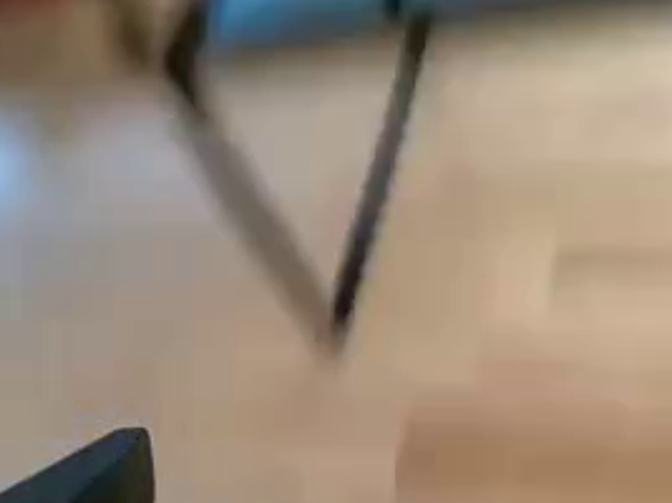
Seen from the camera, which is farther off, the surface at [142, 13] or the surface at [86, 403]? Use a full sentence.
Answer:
In this photo, of the surface at [142, 13] and the surface at [86, 403], the more distant one is the surface at [86, 403].
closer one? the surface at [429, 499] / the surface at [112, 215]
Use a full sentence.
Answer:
For the surface at [429, 499] versus the surface at [112, 215], closer to the camera is the surface at [429, 499].
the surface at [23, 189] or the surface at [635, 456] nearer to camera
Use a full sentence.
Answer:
In the depth comparison of the surface at [23, 189] and the surface at [635, 456], the closer one is the surface at [635, 456].
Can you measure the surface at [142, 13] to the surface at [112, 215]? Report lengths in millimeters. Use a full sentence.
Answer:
As the crow flies, the surface at [142, 13] to the surface at [112, 215] is 223 millimeters.
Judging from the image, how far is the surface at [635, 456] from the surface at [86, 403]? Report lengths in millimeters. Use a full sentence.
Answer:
The distance from the surface at [635, 456] to the surface at [86, 403] is 247 millimeters.
